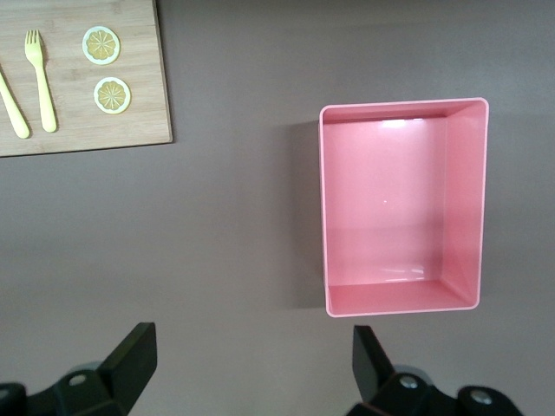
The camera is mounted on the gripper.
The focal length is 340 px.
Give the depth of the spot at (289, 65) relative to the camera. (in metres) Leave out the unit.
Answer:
0.557
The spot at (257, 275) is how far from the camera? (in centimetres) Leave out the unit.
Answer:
61.6
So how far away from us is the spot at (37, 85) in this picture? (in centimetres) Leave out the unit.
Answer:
54.9
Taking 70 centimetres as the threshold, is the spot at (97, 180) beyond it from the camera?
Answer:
no
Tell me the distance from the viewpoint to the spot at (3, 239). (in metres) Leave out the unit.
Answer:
0.606
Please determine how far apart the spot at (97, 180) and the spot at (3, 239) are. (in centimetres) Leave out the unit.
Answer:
21.1
